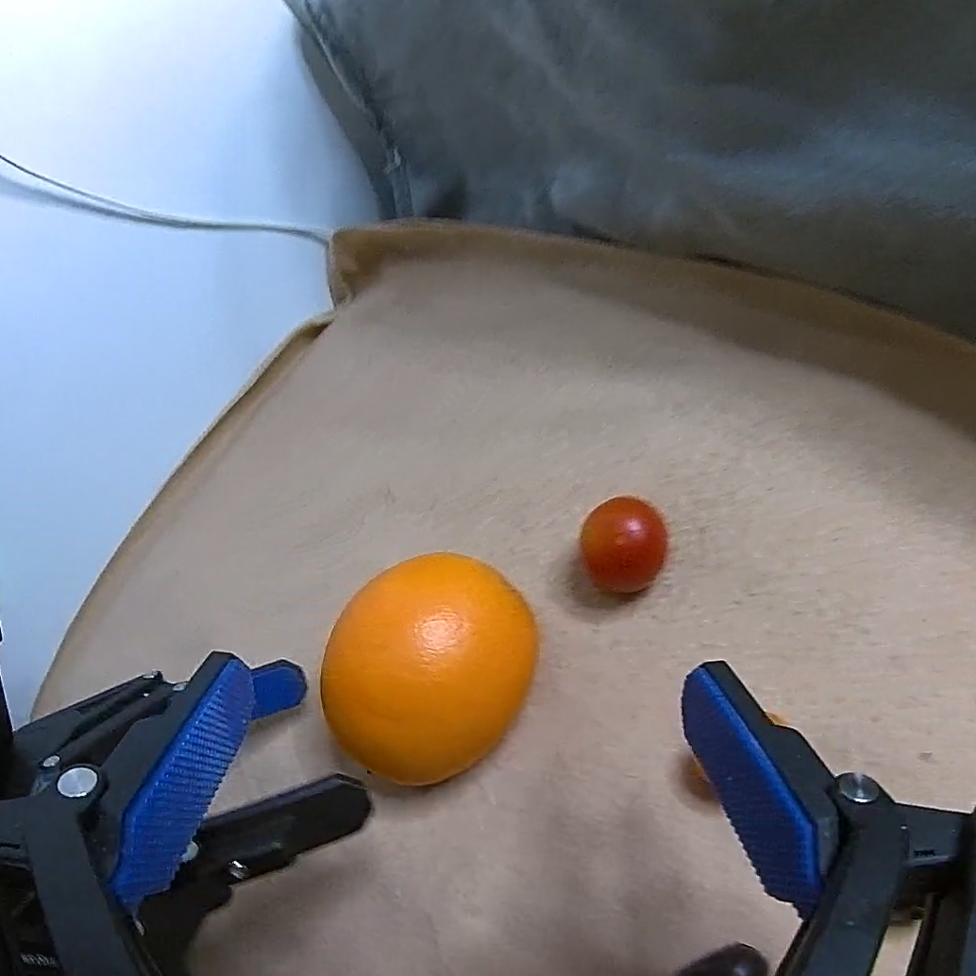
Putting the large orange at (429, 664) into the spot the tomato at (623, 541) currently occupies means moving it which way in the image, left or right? right
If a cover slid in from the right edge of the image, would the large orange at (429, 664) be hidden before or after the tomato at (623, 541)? after
